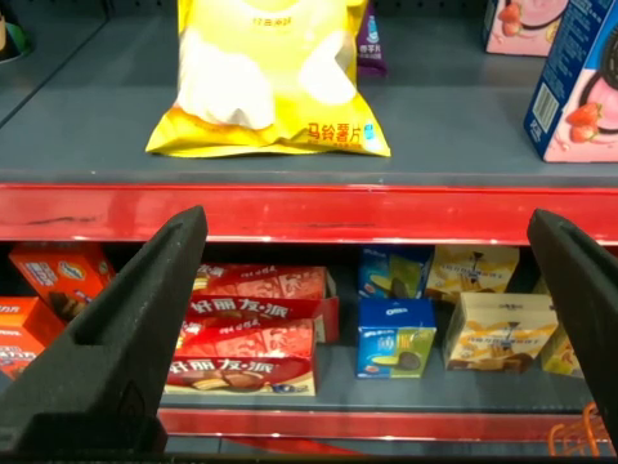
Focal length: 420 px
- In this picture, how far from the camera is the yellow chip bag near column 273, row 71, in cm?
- 26.4 cm
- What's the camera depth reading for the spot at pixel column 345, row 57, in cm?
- 27.3 cm
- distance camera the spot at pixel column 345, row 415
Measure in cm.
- 59.1 cm
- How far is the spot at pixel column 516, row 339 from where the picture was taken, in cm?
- 50.1 cm
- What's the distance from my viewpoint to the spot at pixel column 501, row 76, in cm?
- 37.7 cm
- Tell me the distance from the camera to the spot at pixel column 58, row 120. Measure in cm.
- 35.1 cm
